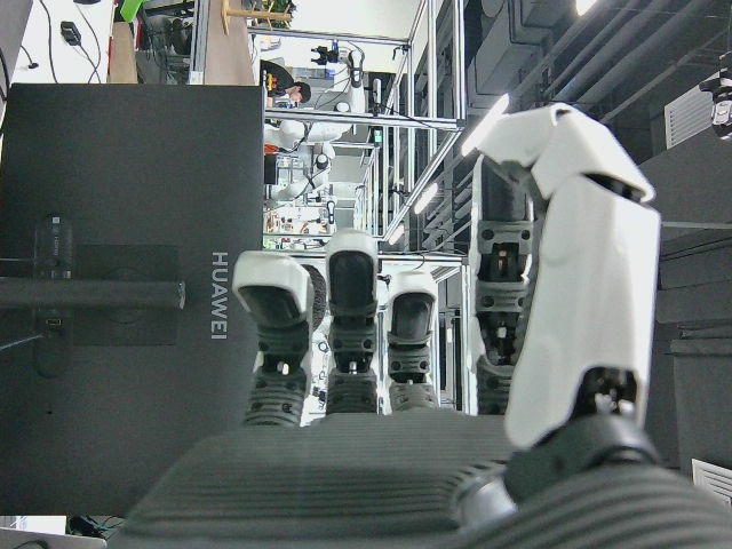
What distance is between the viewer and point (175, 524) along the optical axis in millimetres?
133

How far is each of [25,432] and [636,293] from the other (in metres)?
0.703

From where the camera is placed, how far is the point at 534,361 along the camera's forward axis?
102 mm

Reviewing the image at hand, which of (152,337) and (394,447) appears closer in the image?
(394,447)

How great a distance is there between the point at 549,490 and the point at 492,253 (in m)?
0.099

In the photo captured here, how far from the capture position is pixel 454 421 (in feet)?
0.531

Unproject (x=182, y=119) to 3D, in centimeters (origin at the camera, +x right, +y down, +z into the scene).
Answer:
(-22.9, -19.6, 65.5)

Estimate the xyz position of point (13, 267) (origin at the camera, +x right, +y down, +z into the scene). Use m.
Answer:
(-0.413, -0.013, 0.615)

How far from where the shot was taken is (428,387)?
22.3cm

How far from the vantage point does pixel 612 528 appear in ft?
0.230

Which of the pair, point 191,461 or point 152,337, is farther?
point 152,337

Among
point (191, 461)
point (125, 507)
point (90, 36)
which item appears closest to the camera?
point (191, 461)

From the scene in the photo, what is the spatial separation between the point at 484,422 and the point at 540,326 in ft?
0.137

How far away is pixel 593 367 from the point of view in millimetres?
95

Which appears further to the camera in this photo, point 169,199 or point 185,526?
point 169,199

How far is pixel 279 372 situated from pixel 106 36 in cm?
129.0

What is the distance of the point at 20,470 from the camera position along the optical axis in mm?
608

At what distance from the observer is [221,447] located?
0.113 metres

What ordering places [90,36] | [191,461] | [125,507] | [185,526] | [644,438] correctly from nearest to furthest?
[644,438] → [191,461] → [185,526] → [125,507] → [90,36]

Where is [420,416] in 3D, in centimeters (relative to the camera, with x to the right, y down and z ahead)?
(1.5, 4.1, 15.6)

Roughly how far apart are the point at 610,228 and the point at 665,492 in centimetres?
4.7

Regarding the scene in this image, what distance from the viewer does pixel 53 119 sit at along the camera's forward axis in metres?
0.645
